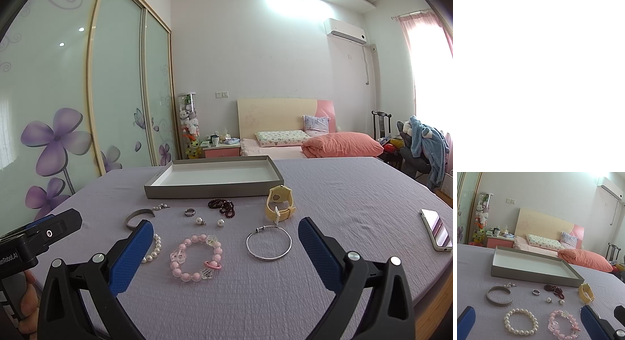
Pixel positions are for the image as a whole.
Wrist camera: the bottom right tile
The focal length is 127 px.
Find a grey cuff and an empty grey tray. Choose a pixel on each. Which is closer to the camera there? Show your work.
Grey cuff: pixel (499, 296), depth ≈ 29.6 cm
Empty grey tray: pixel (529, 276), depth ≈ 38.6 cm
Compare the depths: 29.6 < 38.6
Closer: grey cuff
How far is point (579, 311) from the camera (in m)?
0.31
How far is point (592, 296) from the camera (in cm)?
36.9
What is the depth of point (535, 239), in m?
2.12
